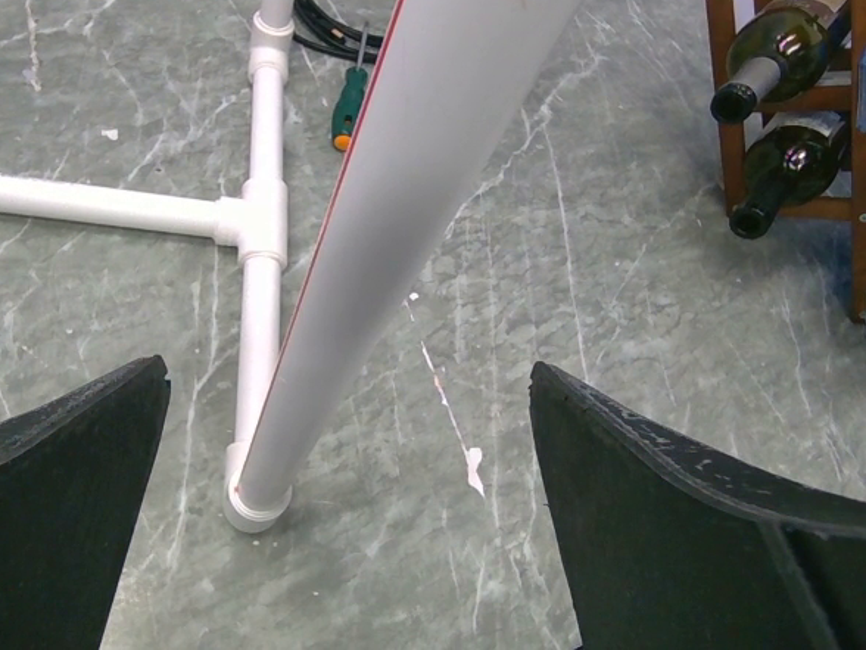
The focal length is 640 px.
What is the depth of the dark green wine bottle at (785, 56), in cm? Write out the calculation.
True size ≈ 7.0 cm
Edges: (751, 22), (813, 84)
Apparent size = √((813 - 751)² + (84 - 22)²) = 88 px
Depth = focal length · true size / apparent size = 640 · 7.0 / 88 = 50.9 cm
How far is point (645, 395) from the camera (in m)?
0.50
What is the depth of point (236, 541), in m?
0.36
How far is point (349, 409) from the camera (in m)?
0.42
